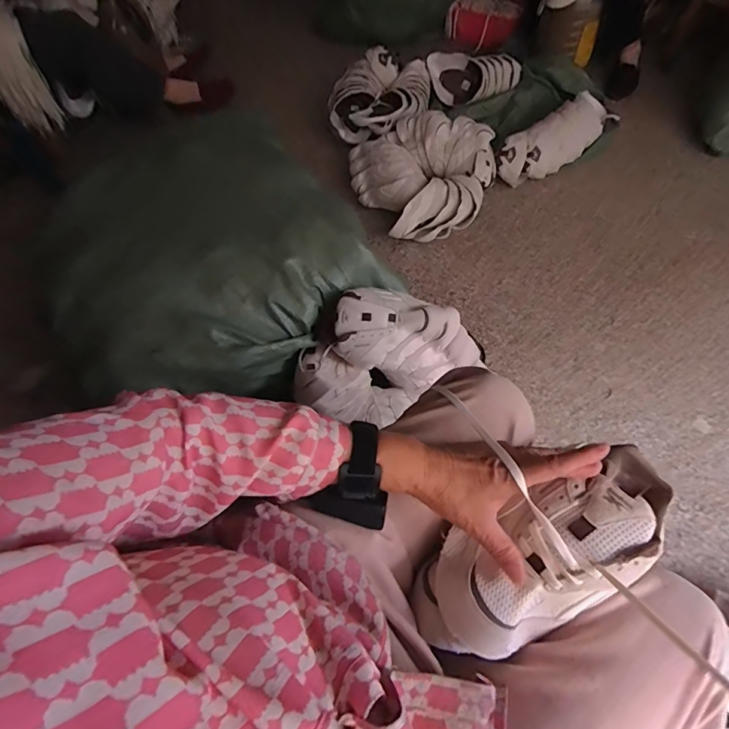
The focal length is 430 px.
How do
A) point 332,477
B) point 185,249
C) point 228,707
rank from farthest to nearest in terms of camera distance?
point 185,249
point 332,477
point 228,707

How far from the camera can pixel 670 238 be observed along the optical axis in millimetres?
1147

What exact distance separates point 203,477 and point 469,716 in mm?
258

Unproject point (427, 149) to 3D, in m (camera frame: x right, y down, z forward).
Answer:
(0.174, -0.593, 1.199)

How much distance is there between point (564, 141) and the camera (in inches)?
47.81

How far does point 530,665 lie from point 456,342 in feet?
1.85

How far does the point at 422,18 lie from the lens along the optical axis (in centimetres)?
158.9

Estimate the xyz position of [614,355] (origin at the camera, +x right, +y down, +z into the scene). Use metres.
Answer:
(0.565, -0.021, 0.979)

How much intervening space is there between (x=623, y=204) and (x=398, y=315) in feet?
2.87

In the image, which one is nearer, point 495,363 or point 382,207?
point 495,363

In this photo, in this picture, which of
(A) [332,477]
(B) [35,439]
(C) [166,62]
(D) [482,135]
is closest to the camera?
(B) [35,439]

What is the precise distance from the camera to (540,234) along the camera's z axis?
117.7 cm

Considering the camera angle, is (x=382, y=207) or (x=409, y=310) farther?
(x=382, y=207)

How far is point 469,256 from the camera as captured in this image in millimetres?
1151

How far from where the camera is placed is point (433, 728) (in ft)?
0.98

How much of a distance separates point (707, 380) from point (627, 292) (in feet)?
0.88

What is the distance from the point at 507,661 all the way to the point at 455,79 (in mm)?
1602

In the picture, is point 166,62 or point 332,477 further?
point 166,62

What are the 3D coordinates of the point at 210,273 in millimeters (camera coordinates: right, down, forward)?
(-269, -160, 761)

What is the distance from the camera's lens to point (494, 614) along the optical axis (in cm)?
36.8

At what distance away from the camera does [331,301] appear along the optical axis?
826 millimetres

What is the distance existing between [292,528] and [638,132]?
1.62m

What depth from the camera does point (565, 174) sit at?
128.1 cm
